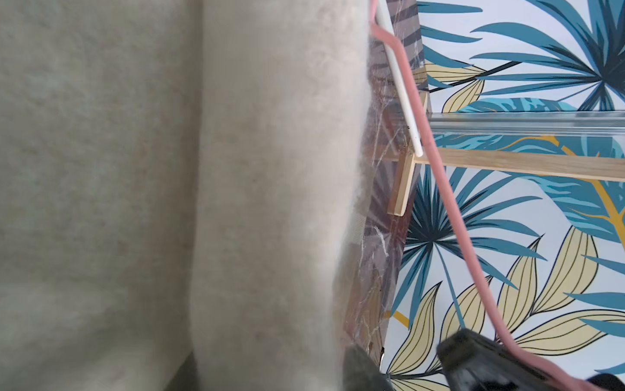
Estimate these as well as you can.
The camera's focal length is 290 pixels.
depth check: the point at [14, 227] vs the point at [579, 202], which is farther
the point at [579, 202]
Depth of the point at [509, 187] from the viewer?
67.9 cm
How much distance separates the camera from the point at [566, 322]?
57.8 cm
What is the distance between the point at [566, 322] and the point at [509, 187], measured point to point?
25.1 cm
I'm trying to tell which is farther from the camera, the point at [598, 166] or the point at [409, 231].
the point at [409, 231]
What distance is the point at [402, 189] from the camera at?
54.0 cm
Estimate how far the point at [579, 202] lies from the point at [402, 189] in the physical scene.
36.0 cm
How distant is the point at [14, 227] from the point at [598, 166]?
60.0 cm
